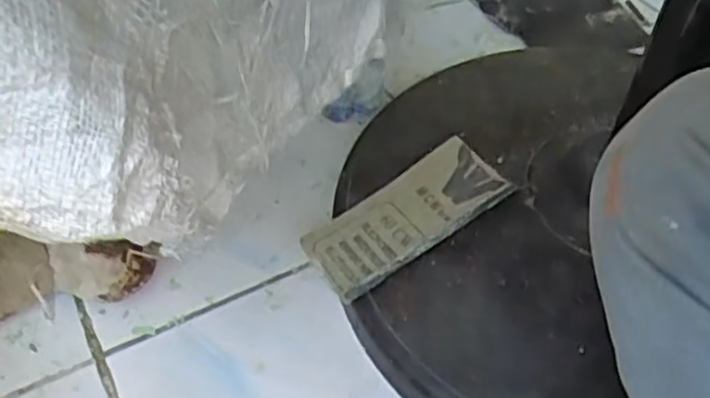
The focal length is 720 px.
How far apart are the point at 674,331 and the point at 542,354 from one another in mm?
139

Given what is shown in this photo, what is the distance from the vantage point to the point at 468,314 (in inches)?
17.44

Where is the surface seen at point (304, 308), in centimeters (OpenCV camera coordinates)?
(-3.4, 7.4, 49.0)

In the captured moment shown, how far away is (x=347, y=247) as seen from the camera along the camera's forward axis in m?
0.489

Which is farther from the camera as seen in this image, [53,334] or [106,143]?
[53,334]

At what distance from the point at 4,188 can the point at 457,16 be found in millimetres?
553

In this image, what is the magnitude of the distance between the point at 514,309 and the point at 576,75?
25.3 cm

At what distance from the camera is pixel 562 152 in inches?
20.37

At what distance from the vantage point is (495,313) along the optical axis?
443mm

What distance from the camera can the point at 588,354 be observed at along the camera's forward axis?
1.367 feet

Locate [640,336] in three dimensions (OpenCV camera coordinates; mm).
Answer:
(123, 59, 312)

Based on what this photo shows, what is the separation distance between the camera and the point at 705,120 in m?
0.288

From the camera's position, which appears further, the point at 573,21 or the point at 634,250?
the point at 573,21

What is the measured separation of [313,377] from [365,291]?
0.063 meters

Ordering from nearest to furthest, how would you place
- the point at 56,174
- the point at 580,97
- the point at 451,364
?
1. the point at 56,174
2. the point at 451,364
3. the point at 580,97

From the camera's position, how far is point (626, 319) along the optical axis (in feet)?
1.044

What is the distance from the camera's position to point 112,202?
0.274m

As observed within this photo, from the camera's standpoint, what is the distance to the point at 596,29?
719 millimetres

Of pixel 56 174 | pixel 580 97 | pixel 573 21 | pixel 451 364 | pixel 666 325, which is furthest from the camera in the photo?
pixel 573 21

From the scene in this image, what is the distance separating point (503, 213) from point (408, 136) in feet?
0.380

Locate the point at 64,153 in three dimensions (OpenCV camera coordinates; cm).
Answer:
(-10.5, -1.7, 26.2)

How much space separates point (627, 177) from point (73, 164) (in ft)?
0.738
